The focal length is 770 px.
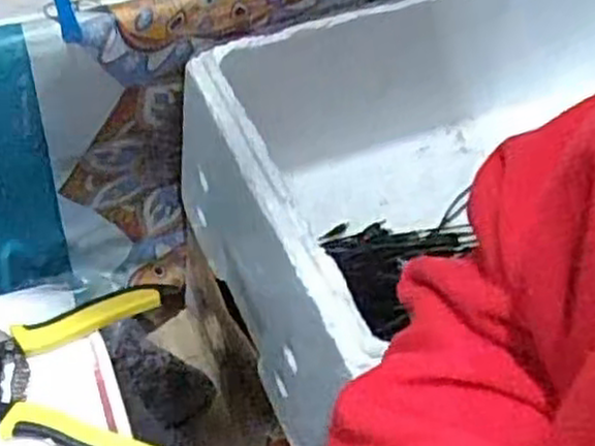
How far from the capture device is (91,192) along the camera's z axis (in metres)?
0.785

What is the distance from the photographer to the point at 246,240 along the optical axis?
0.659 meters

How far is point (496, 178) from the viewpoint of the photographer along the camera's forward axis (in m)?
0.422

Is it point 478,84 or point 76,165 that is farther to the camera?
point 478,84

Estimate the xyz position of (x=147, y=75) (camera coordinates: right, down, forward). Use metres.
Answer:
(-0.133, -0.130, 0.670)

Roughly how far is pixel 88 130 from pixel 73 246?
0.637 ft

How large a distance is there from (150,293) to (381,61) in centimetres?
42.6

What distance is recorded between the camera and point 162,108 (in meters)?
0.725

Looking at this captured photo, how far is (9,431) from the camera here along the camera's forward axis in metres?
0.390

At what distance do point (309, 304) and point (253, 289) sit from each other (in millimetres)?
125

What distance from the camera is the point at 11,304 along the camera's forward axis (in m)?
0.444

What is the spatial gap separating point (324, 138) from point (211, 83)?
202 millimetres

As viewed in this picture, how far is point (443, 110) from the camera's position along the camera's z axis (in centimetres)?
88.8

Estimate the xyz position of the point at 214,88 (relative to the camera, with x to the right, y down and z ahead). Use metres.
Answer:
(-0.073, -0.115, 0.663)

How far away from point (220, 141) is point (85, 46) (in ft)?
0.443

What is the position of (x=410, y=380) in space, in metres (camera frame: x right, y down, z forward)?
(0.050, 0.075, 0.386)

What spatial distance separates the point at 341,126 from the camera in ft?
2.744

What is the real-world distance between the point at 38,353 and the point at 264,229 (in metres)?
0.233

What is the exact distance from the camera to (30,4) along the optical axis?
59.8 cm
